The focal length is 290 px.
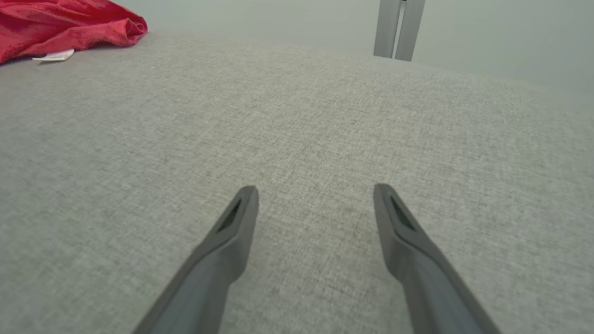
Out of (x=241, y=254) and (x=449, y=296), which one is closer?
(x=449, y=296)

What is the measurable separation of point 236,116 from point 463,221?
0.430 feet

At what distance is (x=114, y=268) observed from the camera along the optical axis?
0.333 feet

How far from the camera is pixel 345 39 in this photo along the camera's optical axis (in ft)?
1.927

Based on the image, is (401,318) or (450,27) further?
(450,27)

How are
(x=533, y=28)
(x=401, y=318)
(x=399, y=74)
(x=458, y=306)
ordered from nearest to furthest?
(x=458, y=306) → (x=401, y=318) → (x=399, y=74) → (x=533, y=28)

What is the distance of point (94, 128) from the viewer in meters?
0.170

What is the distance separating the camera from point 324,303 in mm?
90

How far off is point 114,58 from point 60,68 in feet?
0.144

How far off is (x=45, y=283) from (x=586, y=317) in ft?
0.585

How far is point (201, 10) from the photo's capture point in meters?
0.706

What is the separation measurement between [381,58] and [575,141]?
0.162 meters

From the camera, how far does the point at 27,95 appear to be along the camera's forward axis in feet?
0.690

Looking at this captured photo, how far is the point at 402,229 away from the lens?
3.24 inches

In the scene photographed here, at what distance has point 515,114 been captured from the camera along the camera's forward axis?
0.586 ft

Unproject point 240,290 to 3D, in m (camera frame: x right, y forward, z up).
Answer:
(-0.018, 0.094, -0.040)

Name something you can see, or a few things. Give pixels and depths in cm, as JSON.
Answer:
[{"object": "garment", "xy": [19, 26], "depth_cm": 25.9}]

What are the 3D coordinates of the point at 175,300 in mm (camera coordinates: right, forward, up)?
(-27, 64, -30)
